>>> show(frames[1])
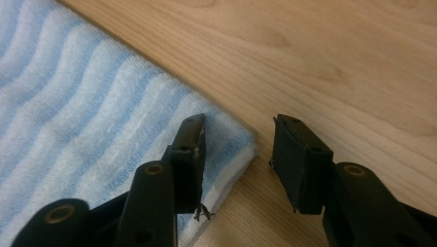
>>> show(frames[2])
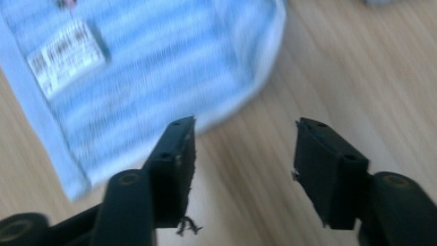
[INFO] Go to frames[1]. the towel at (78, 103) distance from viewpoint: 5.2 inches
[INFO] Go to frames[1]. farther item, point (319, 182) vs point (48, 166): point (48, 166)
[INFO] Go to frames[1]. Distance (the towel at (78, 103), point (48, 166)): 1.6 inches
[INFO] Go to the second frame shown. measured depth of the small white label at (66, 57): 5.6 inches
